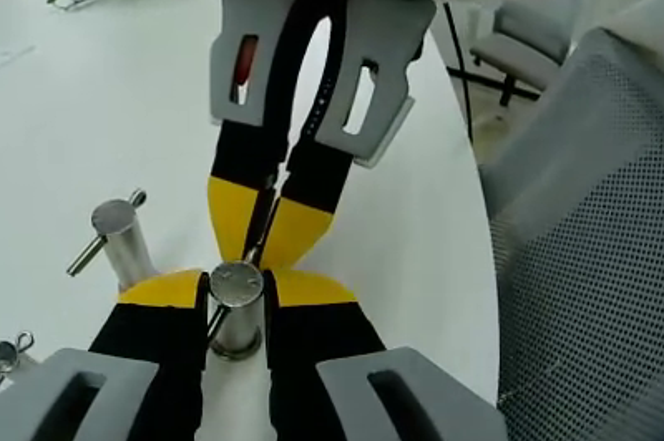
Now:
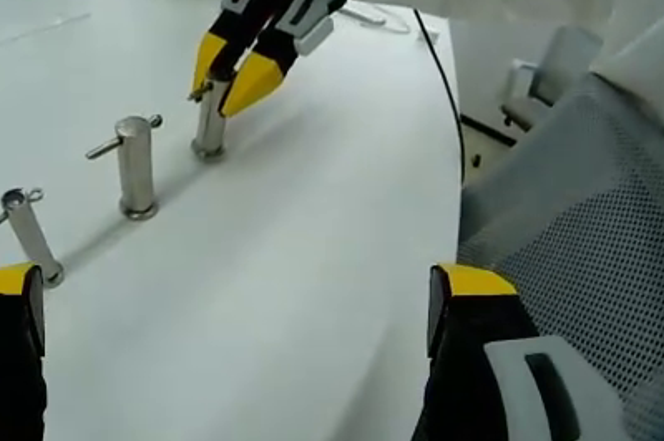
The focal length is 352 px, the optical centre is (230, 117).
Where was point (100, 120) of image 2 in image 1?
[69, 181]
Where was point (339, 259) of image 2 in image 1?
[380, 290]
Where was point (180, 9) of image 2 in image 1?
[128, 18]
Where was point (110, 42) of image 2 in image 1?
[60, 76]
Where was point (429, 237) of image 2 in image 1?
[461, 235]
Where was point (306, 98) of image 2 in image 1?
hidden
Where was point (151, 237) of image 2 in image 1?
hidden
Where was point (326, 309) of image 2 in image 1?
hidden
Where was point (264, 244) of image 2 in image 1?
hidden
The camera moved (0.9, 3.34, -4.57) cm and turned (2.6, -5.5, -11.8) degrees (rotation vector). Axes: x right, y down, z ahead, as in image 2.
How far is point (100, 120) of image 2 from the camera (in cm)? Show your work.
Match in image 1: (69, 181)
Lens distortion: too large to triangulate
Depth ≈ 29.7 cm
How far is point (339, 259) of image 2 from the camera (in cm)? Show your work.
Match in image 1: (380, 290)
Lens distortion: too large to triangulate
Depth ≈ 20.3 cm
